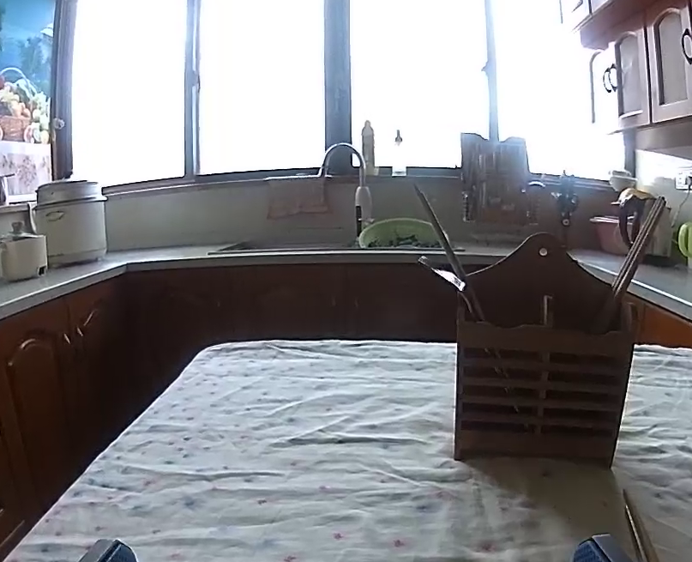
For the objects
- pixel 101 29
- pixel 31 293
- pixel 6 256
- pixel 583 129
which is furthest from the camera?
pixel 101 29

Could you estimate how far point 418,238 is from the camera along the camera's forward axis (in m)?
1.866

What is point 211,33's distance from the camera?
2250 mm

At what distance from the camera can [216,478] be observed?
0.382 meters

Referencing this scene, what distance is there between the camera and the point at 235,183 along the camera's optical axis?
2.140 metres

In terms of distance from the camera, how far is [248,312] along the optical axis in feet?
5.302

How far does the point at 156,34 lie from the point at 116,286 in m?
1.399

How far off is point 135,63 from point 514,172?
70.08 inches

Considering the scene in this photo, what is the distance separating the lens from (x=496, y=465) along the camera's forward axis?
397mm

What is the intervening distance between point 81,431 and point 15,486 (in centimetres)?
33.4

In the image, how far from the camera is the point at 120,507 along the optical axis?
33.6cm

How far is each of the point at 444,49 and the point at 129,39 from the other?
4.805 feet

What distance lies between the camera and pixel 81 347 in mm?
1342

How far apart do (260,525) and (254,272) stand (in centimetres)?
130.8

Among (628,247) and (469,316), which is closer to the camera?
(469,316)

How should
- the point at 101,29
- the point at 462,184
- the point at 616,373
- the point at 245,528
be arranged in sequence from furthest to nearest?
the point at 101,29
the point at 462,184
the point at 616,373
the point at 245,528

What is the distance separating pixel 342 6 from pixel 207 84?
699mm

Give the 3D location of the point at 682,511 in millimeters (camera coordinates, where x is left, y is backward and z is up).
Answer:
(-254, -309, -159)

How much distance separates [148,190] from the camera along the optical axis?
2187mm

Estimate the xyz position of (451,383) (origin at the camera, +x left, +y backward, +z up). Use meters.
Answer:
(-0.120, -0.585, -0.115)

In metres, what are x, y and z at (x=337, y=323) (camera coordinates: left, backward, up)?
(0.026, -1.608, -0.130)

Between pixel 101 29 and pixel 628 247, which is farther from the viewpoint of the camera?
pixel 101 29

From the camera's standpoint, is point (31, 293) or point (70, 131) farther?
point (70, 131)
